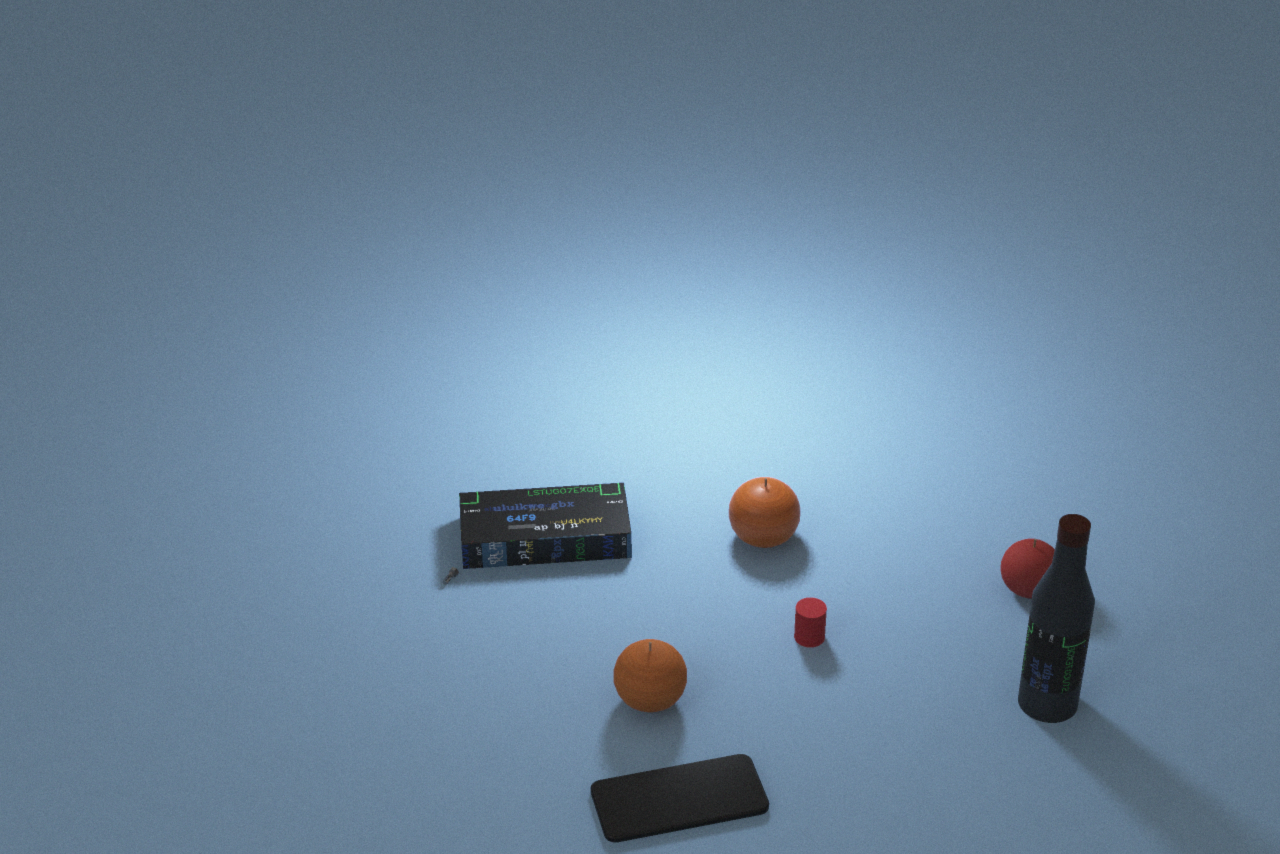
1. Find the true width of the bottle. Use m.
roughly 0.06 metres
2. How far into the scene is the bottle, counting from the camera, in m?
2.02 metres.
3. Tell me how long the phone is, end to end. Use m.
0.16 metres end to end.
